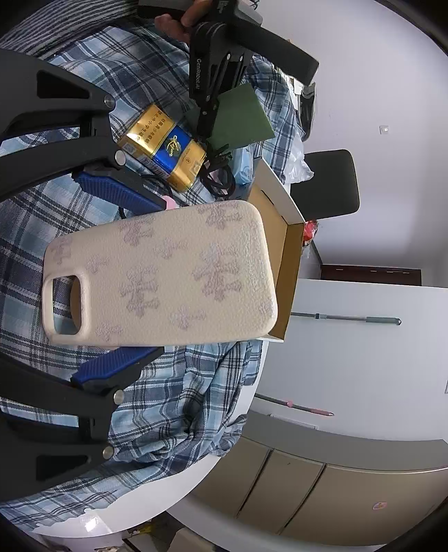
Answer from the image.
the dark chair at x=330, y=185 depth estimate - 890 mm
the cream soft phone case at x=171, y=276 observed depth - 101 mm
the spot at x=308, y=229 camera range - 2273 mm
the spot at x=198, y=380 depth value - 240 mm
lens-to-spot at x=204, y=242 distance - 104 mm
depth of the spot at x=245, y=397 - 366 mm
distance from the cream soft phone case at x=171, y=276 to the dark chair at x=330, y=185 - 1084 mm
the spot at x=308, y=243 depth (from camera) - 2836 mm
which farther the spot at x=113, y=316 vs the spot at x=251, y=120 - The spot at x=251, y=120
